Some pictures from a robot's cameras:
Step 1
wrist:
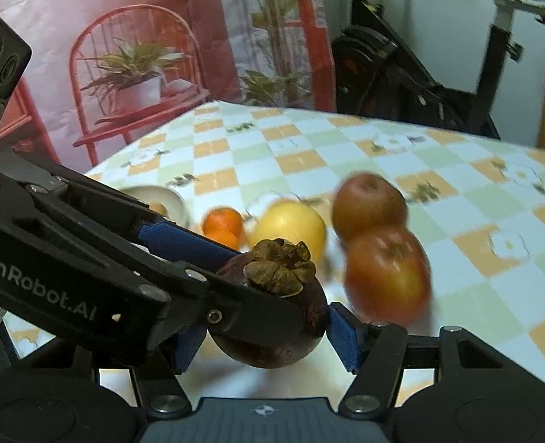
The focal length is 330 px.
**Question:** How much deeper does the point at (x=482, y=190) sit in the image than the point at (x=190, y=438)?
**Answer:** 255 millimeters

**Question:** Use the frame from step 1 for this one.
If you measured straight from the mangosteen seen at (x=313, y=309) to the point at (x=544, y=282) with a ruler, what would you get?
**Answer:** 210 millimeters

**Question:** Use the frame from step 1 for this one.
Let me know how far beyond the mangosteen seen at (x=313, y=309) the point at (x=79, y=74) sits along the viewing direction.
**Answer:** 631 millimeters

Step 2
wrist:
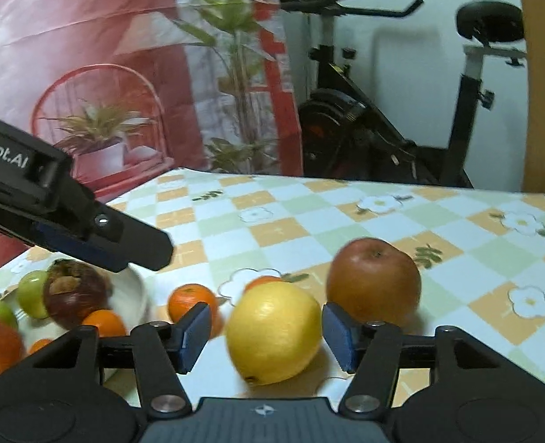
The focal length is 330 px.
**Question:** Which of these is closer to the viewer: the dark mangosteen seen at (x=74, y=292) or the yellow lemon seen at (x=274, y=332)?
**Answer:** the yellow lemon

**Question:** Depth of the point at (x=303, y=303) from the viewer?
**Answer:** 173 millimeters

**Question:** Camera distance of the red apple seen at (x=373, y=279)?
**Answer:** 178 millimeters

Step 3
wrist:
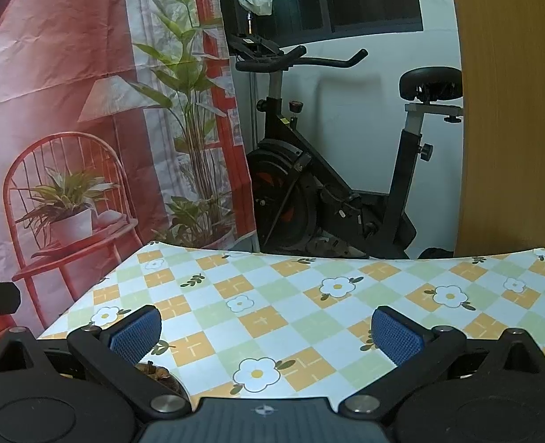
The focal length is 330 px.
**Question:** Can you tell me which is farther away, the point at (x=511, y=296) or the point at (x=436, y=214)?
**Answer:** the point at (x=436, y=214)

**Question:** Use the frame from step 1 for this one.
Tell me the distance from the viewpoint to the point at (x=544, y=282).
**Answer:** 192 millimeters

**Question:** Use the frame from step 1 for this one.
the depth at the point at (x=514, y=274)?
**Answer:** 208 millimeters

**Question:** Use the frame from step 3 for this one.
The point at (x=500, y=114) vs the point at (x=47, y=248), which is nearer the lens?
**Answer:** the point at (x=500, y=114)

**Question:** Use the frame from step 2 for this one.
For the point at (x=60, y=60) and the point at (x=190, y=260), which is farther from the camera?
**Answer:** the point at (x=60, y=60)

